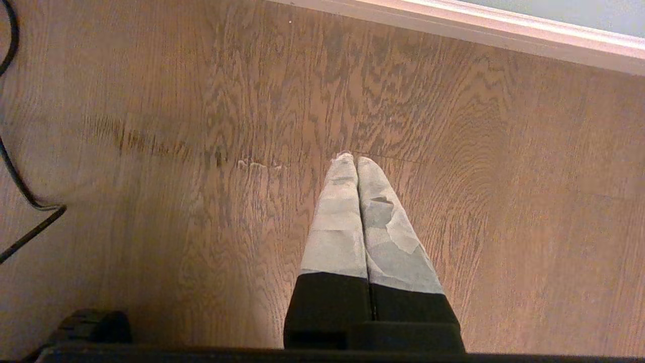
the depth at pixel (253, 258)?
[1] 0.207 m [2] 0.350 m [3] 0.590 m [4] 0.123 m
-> [3] 0.590 m
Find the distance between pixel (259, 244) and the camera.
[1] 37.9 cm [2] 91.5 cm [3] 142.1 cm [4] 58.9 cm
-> [4] 58.9 cm
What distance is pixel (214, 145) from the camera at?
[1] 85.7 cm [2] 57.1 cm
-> [2] 57.1 cm
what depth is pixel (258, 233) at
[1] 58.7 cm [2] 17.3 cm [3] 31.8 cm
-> [1] 58.7 cm
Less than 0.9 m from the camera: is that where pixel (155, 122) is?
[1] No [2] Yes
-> [2] Yes
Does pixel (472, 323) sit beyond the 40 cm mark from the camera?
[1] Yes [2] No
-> [1] Yes
